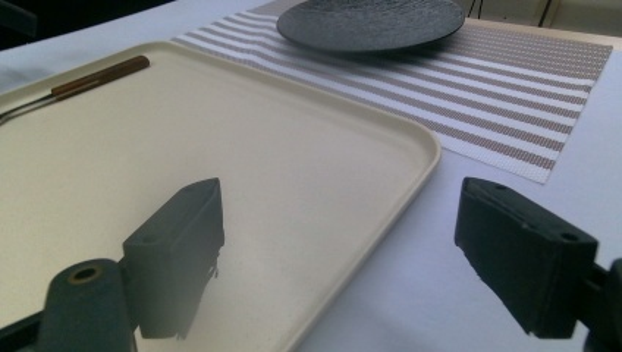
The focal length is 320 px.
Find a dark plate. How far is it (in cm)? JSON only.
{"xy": [339, 25], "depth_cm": 38.5}
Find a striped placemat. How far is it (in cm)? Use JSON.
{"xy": [493, 85], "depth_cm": 26.8}
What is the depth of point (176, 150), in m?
0.231
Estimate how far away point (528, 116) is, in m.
0.232
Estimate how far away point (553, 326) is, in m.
0.067
